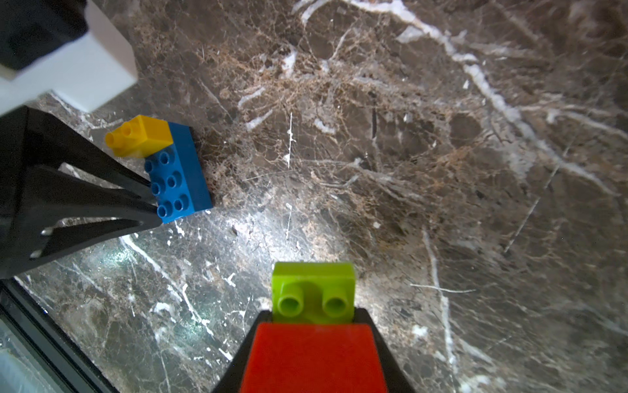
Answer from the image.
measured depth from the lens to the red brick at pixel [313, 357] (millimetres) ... 61
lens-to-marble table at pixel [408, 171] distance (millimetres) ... 135
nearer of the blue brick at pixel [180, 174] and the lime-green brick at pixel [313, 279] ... lime-green brick
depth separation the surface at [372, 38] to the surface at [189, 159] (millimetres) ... 32
